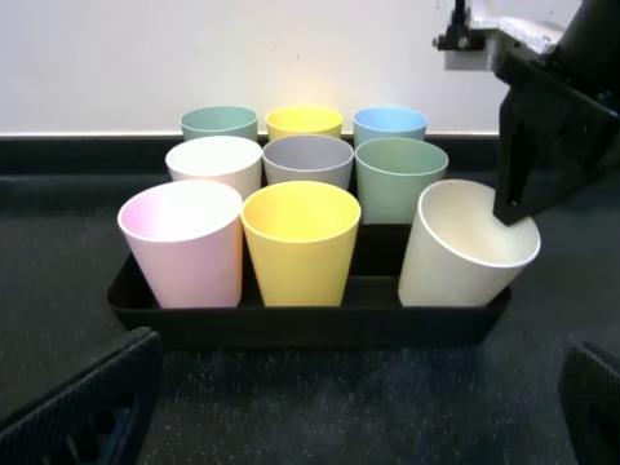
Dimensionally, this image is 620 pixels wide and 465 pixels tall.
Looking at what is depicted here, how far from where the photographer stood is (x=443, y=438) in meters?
0.23

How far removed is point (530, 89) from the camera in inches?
7.82

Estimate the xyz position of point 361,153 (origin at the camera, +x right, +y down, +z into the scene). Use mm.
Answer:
(44, -68, 354)

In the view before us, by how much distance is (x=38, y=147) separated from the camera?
50.0 cm

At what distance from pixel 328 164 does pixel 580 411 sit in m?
0.31

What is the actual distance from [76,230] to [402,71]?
0.37m

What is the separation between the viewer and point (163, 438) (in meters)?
0.24

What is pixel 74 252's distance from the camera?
39.2 cm

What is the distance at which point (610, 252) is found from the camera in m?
0.37

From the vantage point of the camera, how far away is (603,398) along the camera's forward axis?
0.07 meters

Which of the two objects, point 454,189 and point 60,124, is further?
point 60,124

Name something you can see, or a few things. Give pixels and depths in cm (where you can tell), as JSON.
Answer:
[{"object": "cream cup", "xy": [465, 248]}, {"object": "green cup", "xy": [402, 175]}, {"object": "black tray", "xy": [310, 322], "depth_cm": 27.1}, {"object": "yellow cup", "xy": [301, 239]}]

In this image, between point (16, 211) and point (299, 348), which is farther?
point (16, 211)

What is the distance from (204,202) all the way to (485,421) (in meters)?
0.23

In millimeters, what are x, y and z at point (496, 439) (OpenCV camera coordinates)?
(106, 117, 228)

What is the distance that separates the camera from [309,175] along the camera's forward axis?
1.032 ft

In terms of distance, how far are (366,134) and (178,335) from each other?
243 mm

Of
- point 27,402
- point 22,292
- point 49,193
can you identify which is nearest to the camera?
point 27,402
